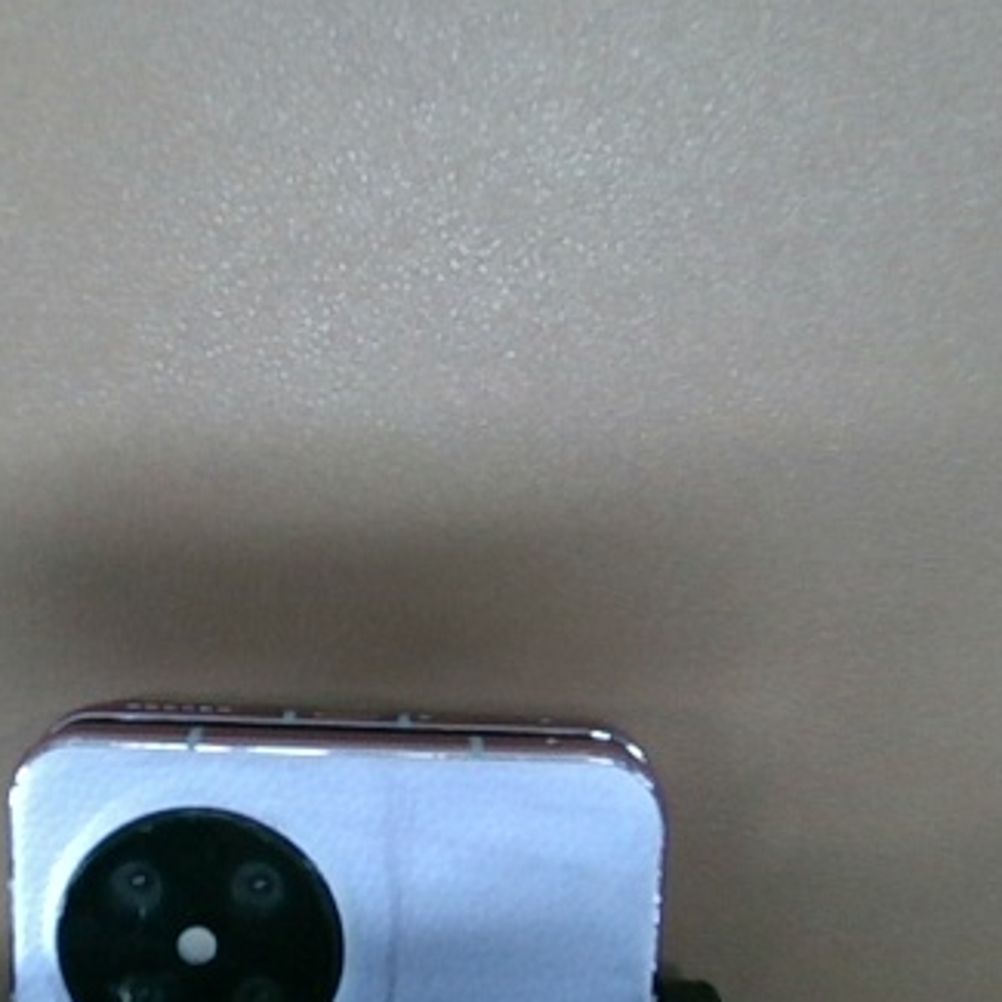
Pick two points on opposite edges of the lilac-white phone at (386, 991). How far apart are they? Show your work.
Real span ~ 7.1 cm
Edges: (16, 991), (648, 991)
Span in the image = 648 - 16 = 632 px
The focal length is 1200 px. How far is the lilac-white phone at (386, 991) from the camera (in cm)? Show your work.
Depth = focal length * real span / span in the image = 1200 * 7.1 / 632 = 13.5 cm
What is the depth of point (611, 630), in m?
0.143
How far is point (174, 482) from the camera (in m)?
0.142
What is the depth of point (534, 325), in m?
0.139
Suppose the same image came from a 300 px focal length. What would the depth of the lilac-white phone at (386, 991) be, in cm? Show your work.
Depth = focal length * real span / span in the image = 300 * 7.1 / 632 = 3.4 cm
